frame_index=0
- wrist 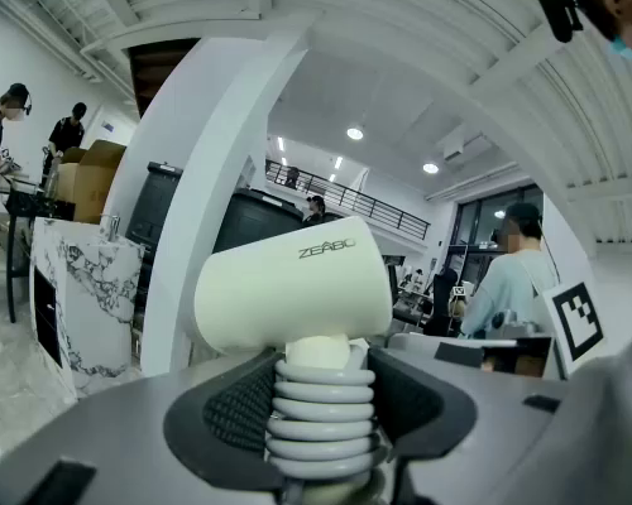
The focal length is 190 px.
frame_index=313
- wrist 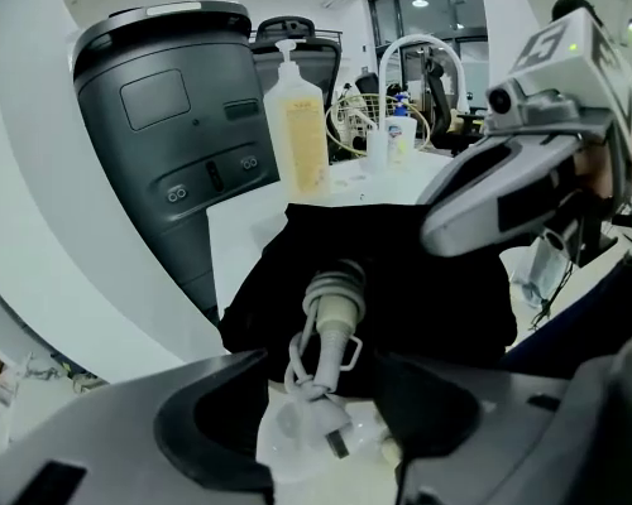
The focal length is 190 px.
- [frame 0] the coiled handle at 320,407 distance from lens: 0.068 m
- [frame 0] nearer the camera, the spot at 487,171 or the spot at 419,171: the spot at 487,171
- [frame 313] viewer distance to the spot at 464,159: 0.105 m
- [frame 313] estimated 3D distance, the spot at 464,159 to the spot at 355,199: 0.339 m
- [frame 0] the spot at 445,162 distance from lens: 4.942 m
